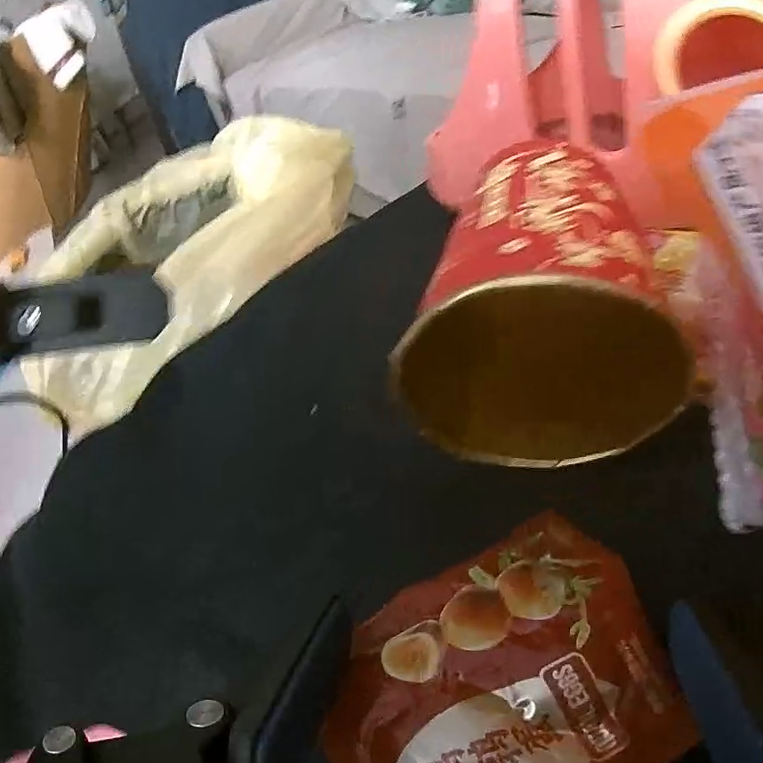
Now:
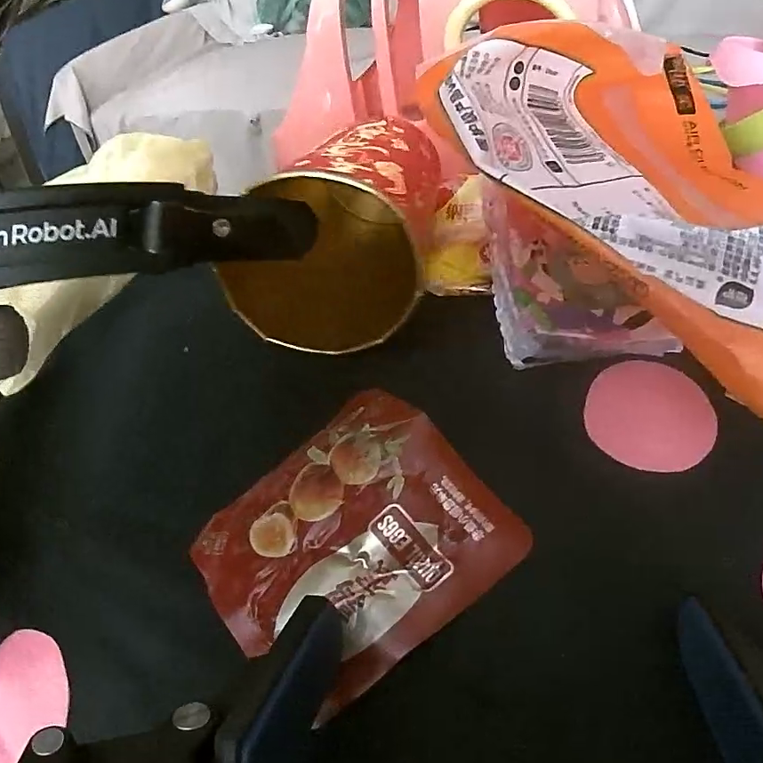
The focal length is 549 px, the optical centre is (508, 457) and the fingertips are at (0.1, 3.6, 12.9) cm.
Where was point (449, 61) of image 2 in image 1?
[702, 112]
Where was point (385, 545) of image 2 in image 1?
[556, 698]
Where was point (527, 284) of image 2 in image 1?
[762, 428]
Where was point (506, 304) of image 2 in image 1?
[733, 450]
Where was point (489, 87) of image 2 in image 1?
[760, 162]
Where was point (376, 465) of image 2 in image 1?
[558, 604]
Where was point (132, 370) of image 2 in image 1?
[248, 426]
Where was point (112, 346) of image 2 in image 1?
[225, 387]
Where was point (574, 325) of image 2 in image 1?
out of view
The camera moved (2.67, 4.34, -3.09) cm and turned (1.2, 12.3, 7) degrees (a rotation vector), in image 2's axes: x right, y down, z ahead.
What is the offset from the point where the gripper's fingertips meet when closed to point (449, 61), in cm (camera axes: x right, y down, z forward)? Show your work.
Same point in image 1: (702, 112)
Lens distortion: too large to triangulate
Estimated depth ~ 12.6 cm
Right of the camera ~ -1.7 cm
Down from the camera ~ -11.3 cm
Offset = (right, down, depth) - fingertips = (-1.7, -11.3, 12.6) - (0.1, 3.6, 12.9) = (-1.8, -14.9, -0.3) cm
If I closed now, would that point be between the fingertips? no
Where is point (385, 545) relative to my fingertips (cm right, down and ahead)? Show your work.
Same point in image 1: (556, 698)
Lens distortion: too large to triangulate
Estimated depth ~ 13.5 cm
Right of the camera = (x - centre x) * depth / focal length = (385 - 508) * 13.5 / 549 = -3.0 cm
Down from the camera = (y - centre y) * depth / focal length = (545 - 457) * 13.5 / 549 = 2.2 cm
Offset = (right, down, depth) - fingertips = (-3.0, 2.2, 13.5) - (0.1, 3.6, 12.9) = (-3.1, -1.4, 0.6) cm
If I closed now, would that point be between the fingertips? maybe
